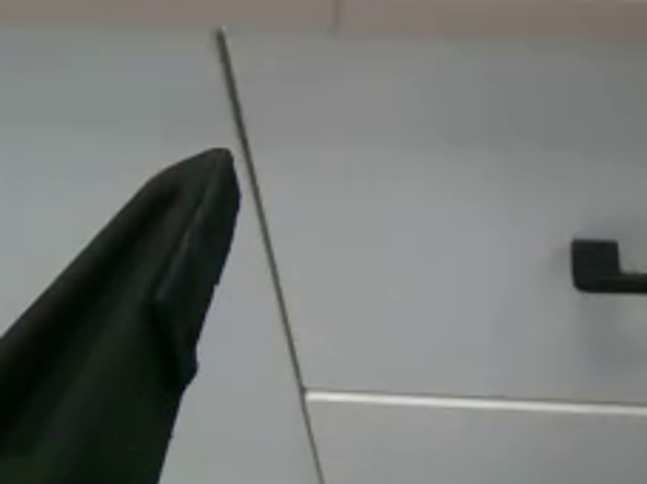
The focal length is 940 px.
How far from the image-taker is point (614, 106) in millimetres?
332

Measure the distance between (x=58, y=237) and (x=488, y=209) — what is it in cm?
19.0

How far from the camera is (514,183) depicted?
1.205 feet

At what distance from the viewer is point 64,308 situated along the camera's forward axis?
0.103 m

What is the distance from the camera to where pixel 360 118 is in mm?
359

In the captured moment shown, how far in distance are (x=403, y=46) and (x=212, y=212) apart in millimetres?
223

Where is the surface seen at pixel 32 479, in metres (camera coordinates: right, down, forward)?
(-0.023, 0.020, 0.084)

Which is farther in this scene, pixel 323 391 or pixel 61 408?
pixel 323 391

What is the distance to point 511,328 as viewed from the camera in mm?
427

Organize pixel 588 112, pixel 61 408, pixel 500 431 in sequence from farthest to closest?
pixel 500 431, pixel 588 112, pixel 61 408

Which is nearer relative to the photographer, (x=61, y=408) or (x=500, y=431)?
(x=61, y=408)

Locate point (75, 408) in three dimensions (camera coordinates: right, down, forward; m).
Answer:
(-0.022, 0.015, 0.092)

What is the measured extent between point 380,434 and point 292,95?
0.702 ft

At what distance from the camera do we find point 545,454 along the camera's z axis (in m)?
0.487

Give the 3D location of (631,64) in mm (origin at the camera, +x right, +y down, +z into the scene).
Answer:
(108, -63, 317)

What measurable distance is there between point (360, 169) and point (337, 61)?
2.01 inches

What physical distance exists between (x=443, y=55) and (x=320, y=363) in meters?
0.189

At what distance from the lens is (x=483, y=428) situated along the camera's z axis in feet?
1.574

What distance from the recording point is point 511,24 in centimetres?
30.5

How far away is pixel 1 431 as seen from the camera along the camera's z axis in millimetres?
93

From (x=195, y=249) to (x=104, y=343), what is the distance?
0.022 metres

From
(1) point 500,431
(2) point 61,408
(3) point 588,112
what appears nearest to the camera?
(2) point 61,408

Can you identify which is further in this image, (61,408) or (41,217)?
(41,217)
